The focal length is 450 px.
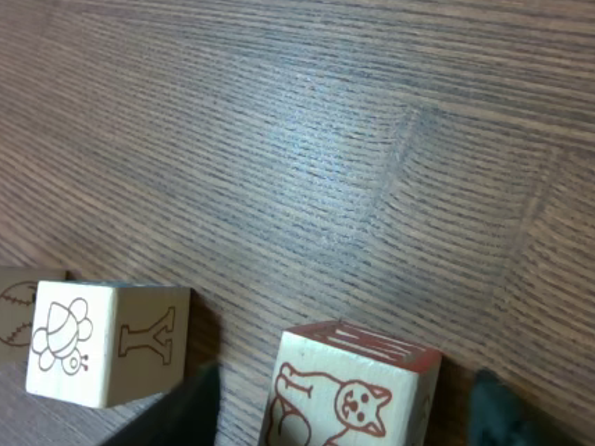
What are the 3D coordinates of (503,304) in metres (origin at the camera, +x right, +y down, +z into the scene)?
(0.049, 0.020, 0.102)

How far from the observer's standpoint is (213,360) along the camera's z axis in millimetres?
138

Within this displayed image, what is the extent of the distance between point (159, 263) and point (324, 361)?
0.082 m

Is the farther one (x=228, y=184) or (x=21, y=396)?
(x=21, y=396)

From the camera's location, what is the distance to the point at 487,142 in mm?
109

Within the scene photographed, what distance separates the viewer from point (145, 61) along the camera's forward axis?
0.553 feet

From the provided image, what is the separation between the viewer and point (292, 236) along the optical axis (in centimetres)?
13.1

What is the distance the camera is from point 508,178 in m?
0.105

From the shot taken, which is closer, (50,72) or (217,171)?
(217,171)

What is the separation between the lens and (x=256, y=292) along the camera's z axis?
13.4 centimetres

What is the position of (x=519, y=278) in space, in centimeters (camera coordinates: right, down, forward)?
(5.2, 1.3, 10.1)

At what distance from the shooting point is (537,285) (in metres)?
0.099

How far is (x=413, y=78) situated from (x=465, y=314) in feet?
0.210

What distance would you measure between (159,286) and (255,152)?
0.159 ft

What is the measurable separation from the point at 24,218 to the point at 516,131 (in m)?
0.180

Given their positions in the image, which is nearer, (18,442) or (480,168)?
(480,168)

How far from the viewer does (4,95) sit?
0.204 metres
